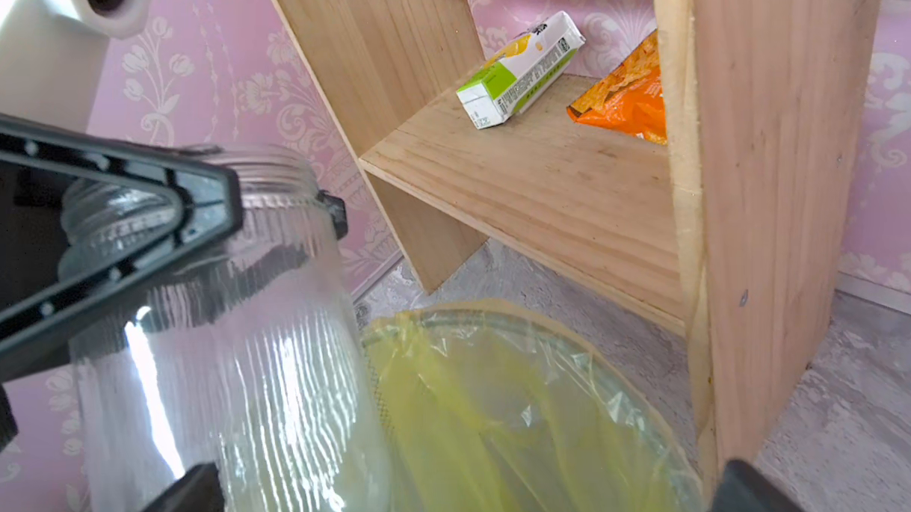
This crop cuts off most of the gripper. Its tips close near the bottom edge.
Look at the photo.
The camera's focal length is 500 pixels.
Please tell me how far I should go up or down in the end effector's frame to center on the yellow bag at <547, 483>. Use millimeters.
177 mm down
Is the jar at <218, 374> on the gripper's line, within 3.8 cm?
nope
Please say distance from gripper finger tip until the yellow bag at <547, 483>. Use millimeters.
227 mm
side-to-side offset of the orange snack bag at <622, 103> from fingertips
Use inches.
4.7 in to the right
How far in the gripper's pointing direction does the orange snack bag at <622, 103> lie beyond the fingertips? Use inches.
12.2 in
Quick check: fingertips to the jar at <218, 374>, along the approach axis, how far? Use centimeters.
4.0 cm
